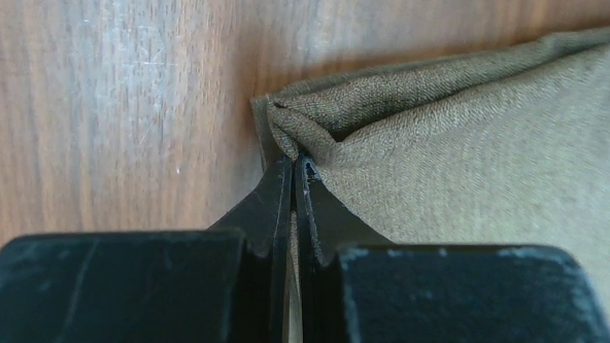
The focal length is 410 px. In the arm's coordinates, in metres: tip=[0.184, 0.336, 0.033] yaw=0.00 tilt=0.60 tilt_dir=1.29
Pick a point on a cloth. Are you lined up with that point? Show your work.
Cloth: pixel (482, 147)
Spot straight below the gripper: (284, 141)
Error right in the picture ≈ 0.084 m
Error up in the picture ≈ -0.004 m
Picture right, in the arm's axes = (cos(yaw), sin(yaw)) = (cos(0.00), sin(0.00)) = (1.000, 0.000)
Picture up, in the arm's axes = (-sin(yaw), cos(yaw)) = (0.000, 1.000)
Move = error right · picture right + error up · picture up = 0.084 · (1.000, 0.000) + (-0.004) · (0.000, 1.000) = (0.084, -0.004) m
Target = tip + move = (0.184, 0.336) + (0.084, -0.004) = (0.268, 0.332) m
Length of the move = √(0.084² + (-0.004)²) = 0.084 m
Lined up (within 0.02 m)? 0.084 ≥ 0.02, so no
